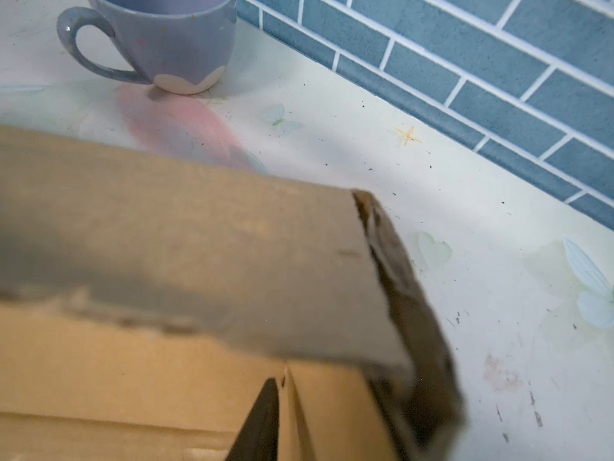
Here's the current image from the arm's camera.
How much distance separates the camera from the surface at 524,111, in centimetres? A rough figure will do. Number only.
29
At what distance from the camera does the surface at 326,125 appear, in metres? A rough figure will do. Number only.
0.29
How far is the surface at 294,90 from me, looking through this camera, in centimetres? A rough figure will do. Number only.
31
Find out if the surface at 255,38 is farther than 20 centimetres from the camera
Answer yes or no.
yes
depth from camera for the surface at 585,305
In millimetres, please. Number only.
240
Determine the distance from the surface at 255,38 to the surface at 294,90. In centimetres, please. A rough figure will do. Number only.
10
